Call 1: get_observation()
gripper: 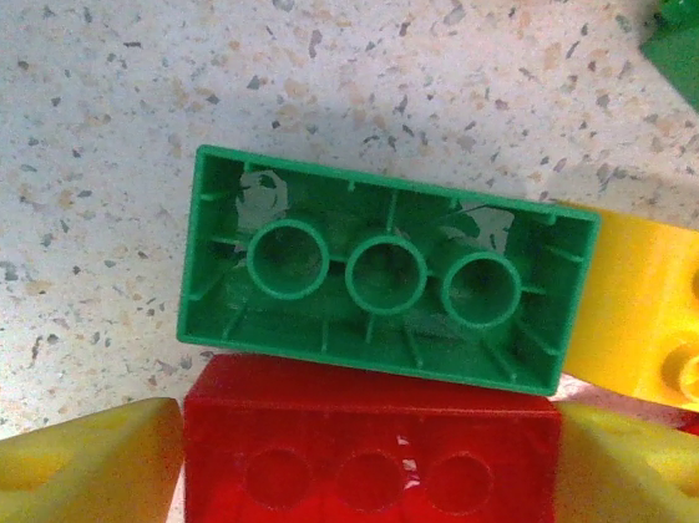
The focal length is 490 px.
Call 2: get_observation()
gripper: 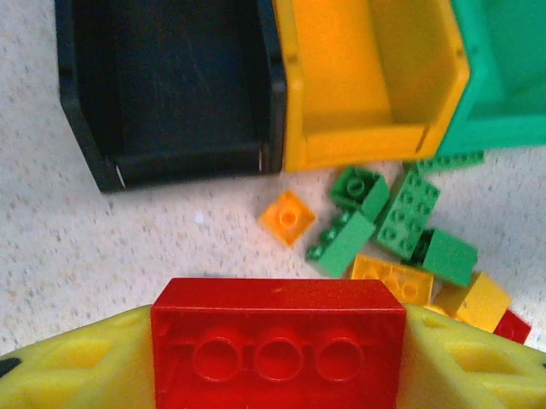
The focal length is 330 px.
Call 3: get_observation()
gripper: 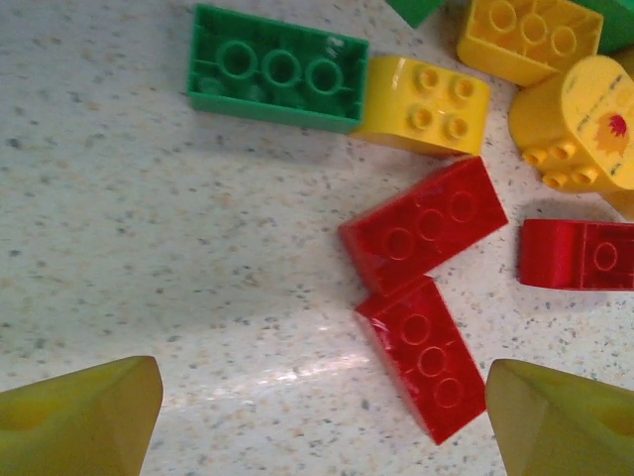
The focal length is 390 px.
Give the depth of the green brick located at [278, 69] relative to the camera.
Approximately 14.3 centimeters
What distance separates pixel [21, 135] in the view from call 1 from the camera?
Approximately 9.4 centimeters
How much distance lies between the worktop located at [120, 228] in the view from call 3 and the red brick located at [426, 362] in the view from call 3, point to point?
Approximately 13.3 centimeters
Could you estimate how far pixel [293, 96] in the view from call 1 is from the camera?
Approximately 9.3 centimeters
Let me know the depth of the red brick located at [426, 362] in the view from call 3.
Approximately 15.7 centimeters
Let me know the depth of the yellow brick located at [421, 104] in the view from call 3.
Approximately 15.5 centimeters
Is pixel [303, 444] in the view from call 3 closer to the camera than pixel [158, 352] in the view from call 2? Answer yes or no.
No
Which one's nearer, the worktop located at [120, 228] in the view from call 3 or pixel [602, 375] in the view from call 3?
The worktop located at [120, 228] in the view from call 3
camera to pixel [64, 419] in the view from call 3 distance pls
Approximately 6.3 centimeters
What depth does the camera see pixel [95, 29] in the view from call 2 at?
Approximately 21.3 centimeters
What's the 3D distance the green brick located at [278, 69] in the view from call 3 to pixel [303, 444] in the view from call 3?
Approximately 15.6 centimeters
